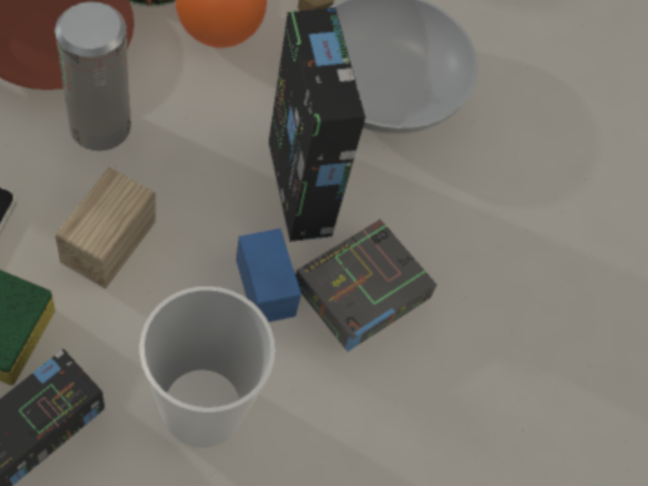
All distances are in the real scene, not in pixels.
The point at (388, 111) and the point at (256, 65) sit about 0.125 m from each other.
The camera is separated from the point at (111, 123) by 0.834 m.
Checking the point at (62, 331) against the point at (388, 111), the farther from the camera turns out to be the point at (388, 111).
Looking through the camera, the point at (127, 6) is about 0.921 m away.
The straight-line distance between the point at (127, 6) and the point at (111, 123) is 0.145 m.
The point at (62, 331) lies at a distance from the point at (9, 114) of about 0.212 m.
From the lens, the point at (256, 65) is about 0.932 m away.
